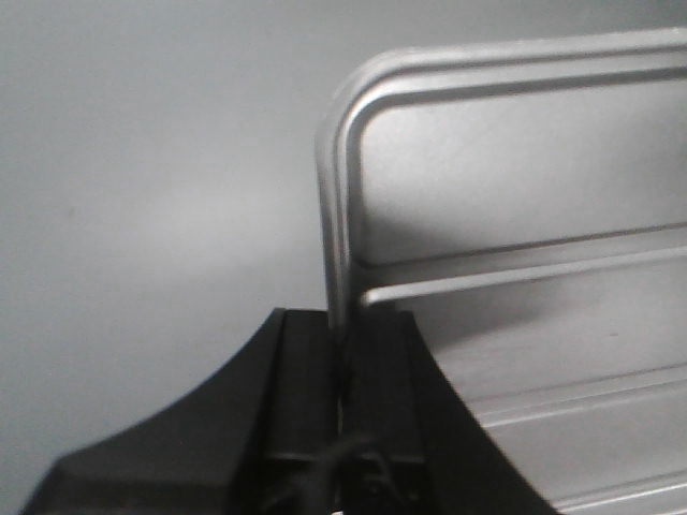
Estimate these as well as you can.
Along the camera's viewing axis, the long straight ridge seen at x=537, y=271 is 12.6 centimetres out.
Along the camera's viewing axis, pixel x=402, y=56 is 11.2 centimetres out.
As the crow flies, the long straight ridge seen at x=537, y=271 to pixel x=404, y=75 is 5.6 centimetres.
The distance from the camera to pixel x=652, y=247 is 13.2 centimetres.
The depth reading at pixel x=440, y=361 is 14.1 centimetres.
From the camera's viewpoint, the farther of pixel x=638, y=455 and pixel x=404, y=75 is pixel x=638, y=455.
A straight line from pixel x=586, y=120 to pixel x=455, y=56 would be 3.6 centimetres long.
